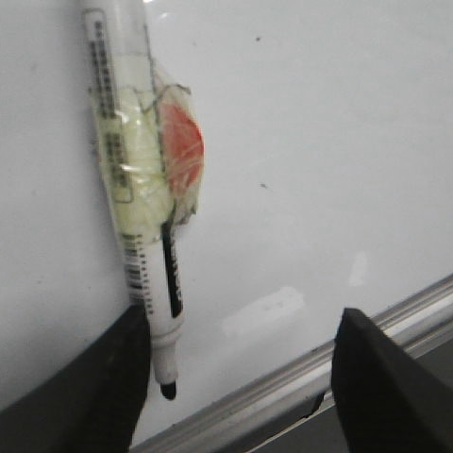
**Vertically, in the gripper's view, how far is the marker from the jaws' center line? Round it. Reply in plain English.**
Aligning the fingers with the marker, as seen in the wrist camera, takes a vertical move of 4 centimetres up.

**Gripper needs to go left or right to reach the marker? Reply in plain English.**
Relative to the end effector, the marker falls on the left.

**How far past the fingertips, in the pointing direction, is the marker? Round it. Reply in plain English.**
In the pointing direction, the distance still to close between the jaws and the marker is 1 centimetre.

